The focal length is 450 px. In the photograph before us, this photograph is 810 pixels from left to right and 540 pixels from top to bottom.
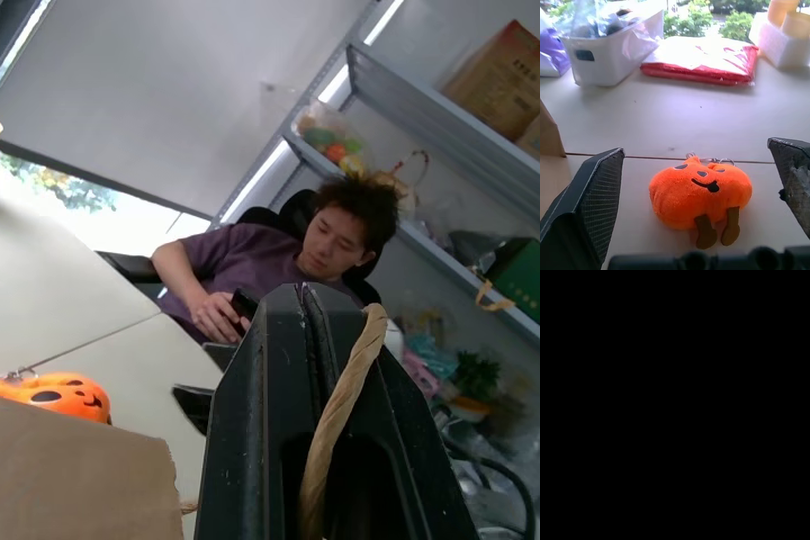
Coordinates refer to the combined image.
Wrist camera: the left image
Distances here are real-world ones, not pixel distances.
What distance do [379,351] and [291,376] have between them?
15 mm

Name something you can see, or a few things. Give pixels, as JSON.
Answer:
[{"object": "cord handle", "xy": [341, 417]}]

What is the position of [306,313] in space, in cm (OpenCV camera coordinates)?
(0.7, 0.8, 8.0)

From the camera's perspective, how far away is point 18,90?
2.966ft

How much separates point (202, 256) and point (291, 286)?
1106 millimetres

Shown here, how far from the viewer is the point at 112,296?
0.607m

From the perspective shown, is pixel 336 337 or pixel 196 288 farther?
pixel 196 288

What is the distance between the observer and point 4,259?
1.606 ft

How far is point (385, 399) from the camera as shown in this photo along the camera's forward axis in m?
0.062

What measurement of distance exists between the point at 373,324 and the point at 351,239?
103.6cm

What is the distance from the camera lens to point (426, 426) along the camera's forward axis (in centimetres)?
6.1

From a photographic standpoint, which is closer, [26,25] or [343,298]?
[343,298]

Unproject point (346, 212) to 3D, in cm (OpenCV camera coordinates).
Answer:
(18.5, -13.9, 108.8)

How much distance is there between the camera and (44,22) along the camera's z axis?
2.837 feet

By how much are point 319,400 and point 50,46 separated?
1.078 m

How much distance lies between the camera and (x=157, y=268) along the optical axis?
115.3cm

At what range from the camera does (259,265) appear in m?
1.160
